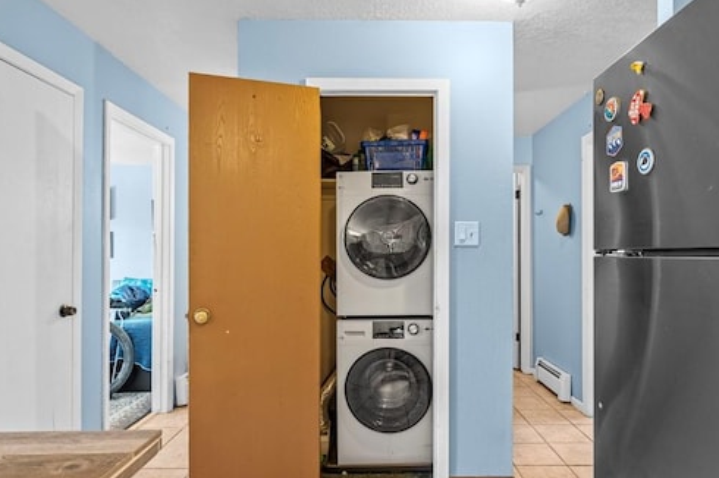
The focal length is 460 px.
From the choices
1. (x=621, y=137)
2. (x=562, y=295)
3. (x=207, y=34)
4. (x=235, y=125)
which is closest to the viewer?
(x=621, y=137)

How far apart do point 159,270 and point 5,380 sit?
1.55m

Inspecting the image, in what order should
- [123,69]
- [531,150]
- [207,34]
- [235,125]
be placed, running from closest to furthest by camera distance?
[235,125] < [207,34] < [123,69] < [531,150]

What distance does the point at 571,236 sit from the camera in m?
3.87

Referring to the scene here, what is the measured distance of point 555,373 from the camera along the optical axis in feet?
13.1

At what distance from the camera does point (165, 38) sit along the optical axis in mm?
2851

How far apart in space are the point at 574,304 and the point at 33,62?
13.0 ft

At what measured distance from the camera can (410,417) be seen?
258 cm

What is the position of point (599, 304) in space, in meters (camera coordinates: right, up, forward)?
(0.58, -0.16, 1.08)

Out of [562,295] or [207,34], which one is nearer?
[207,34]

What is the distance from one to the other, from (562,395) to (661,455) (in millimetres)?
3329

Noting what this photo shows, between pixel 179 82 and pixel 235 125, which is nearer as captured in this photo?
pixel 235 125

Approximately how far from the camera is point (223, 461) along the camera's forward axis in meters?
2.20

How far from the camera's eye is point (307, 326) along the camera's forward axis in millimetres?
2302

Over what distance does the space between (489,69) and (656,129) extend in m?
1.78

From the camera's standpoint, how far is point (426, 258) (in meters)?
2.67

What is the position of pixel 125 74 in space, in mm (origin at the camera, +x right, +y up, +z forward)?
(-1587, 1118, 3273)

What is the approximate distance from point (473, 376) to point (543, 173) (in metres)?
2.79

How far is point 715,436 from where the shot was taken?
0.70 m

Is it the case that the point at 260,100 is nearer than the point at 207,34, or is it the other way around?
the point at 260,100

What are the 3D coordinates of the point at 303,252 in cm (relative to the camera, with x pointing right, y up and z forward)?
(-28, -7, 231)

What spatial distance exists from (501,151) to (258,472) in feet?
6.81

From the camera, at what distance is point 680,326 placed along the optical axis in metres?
0.79
